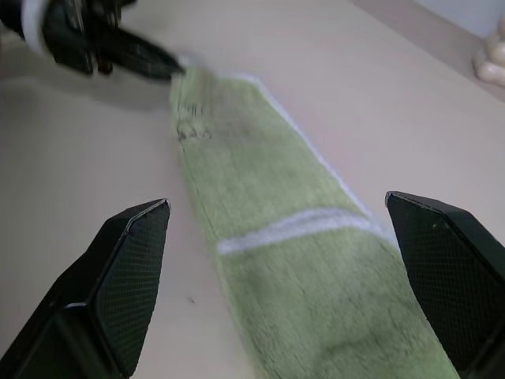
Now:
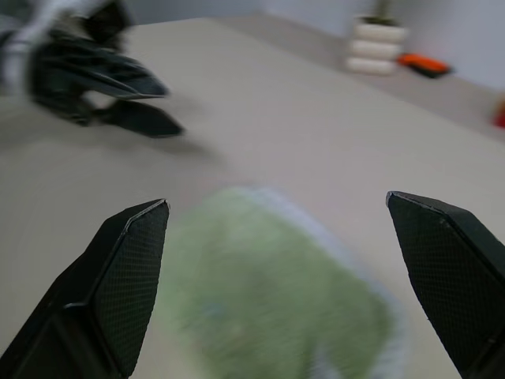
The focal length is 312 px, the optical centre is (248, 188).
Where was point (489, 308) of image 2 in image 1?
on the gripper
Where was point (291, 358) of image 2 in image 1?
out of view
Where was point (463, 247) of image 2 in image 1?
on the gripper
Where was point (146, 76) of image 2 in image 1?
moved
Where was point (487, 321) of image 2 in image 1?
on the gripper
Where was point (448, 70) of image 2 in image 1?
out of view
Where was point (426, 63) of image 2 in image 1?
out of view
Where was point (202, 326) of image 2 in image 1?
[267, 333]
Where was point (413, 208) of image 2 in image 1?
on the gripper
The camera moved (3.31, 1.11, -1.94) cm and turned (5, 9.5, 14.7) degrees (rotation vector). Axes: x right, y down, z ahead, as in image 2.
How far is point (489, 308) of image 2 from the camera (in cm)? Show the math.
In image 1: it moves with the camera, so can't triangulate
Depth ≈ 6.0 cm
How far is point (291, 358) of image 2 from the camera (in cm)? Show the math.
In image 1: out of view, so can't triangulate
Depth ≈ 17.6 cm
